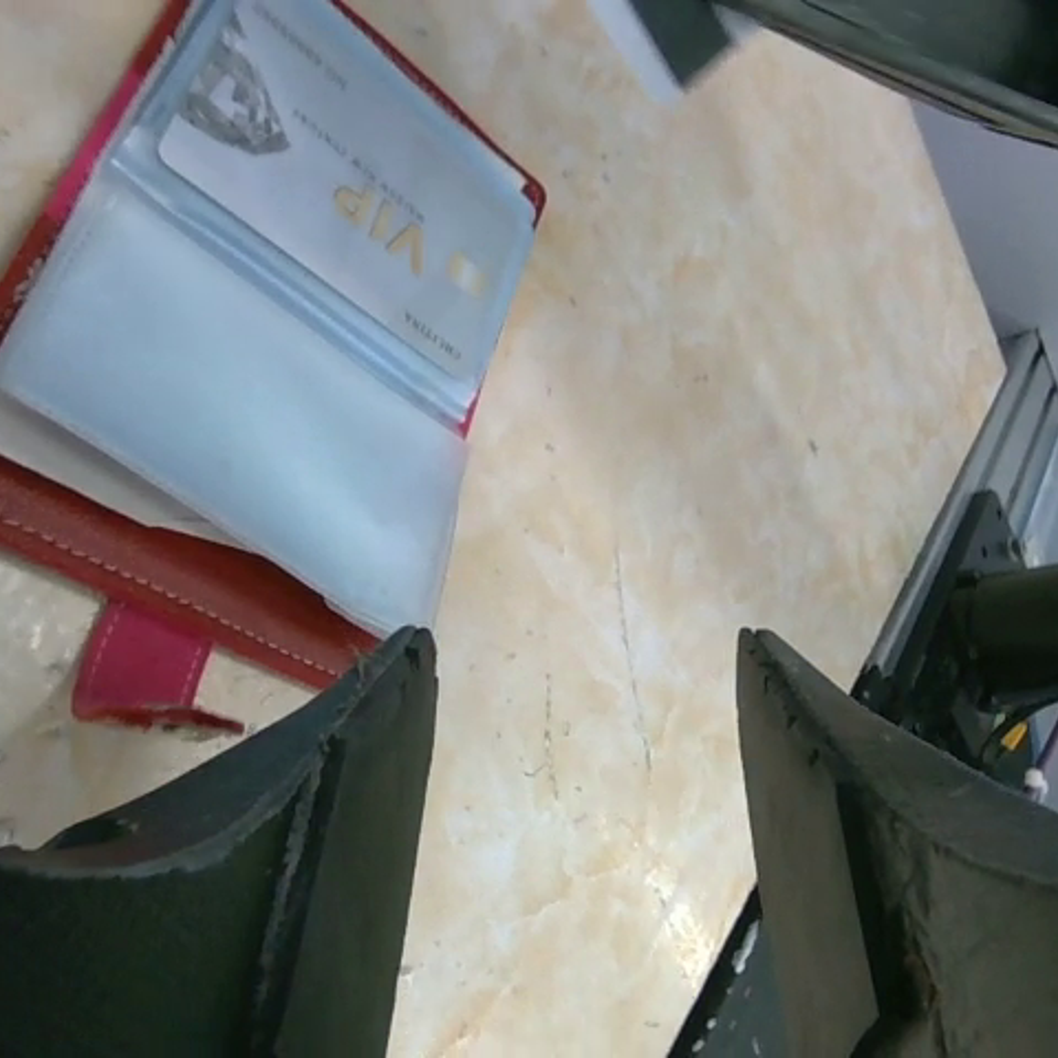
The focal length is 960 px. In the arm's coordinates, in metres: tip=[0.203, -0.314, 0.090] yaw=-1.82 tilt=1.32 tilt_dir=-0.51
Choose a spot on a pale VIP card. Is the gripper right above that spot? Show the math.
Pale VIP card: pixel (298, 137)
Where the gripper would land: (319, 708)
Error right in the picture ≈ -0.030 m
Error up in the picture ≈ 0.120 m
Picture right, in the arm's axes = (cos(yaw), sin(yaw)) = (cos(-1.82), sin(-1.82)) = (-0.247, -0.969)
Picture up, in the arm's axes = (-sin(yaw), cos(yaw)) = (0.969, -0.247)
Move = error right × picture right + error up × picture up = -0.030 × (-0.247, -0.969) + 0.120 × (0.969, -0.247) = (0.124, -0.001) m
Target = tip + move = (0.203, -0.314) + (0.124, -0.001) = (0.327, -0.315) m
Length of the move = √(0.124² + (-0.001)²) = 0.124 m
Lined up (within 0.02 m)? 0.124 ≥ 0.02, so no
